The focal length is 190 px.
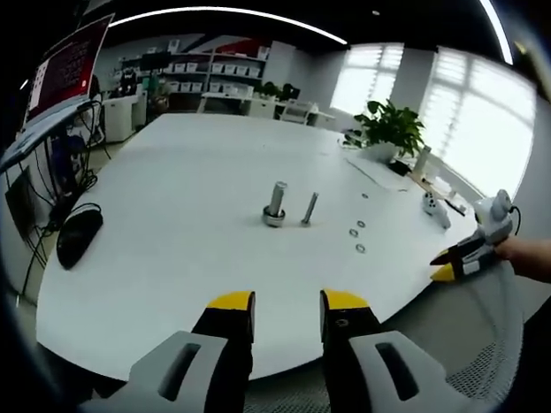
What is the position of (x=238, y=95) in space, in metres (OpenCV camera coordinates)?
(-0.700, -2.039, 2.944)

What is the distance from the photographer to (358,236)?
0.32 metres

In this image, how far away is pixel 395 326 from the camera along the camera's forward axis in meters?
0.17

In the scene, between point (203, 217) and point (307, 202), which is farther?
point (307, 202)

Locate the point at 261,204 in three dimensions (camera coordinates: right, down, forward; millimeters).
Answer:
(-26, -3, 338)

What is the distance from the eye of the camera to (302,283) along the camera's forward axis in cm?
21.7

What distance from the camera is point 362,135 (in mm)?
860

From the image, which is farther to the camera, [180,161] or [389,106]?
[389,106]

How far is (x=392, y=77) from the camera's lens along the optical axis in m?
2.27

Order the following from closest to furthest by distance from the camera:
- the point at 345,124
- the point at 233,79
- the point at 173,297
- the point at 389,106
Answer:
the point at 173,297
the point at 389,106
the point at 345,124
the point at 233,79

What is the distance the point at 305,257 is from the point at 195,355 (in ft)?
0.72

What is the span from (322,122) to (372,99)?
1.16 m

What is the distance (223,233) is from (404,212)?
19.25 inches

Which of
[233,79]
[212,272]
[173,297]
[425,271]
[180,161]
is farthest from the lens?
[233,79]

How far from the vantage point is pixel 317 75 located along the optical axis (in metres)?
4.32

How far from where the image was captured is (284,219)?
1.035 feet

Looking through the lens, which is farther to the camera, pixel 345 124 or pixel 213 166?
pixel 345 124

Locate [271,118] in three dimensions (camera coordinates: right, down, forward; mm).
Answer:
(-89, -1544, 3009)

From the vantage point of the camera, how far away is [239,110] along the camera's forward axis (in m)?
3.46

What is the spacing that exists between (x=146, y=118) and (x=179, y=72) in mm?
1981

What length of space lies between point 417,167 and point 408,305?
1105 mm

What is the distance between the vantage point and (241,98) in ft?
9.05

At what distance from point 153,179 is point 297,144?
567 mm
